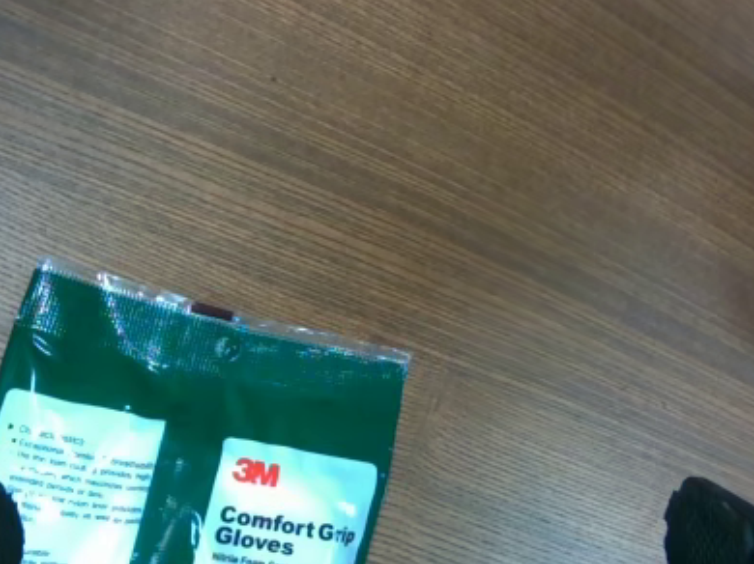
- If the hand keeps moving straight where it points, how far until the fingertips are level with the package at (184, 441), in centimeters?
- 9.7 cm
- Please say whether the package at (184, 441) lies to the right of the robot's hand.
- No
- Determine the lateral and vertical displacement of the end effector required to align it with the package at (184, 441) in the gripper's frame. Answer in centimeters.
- Left by 5.4 cm; down by 6.5 cm
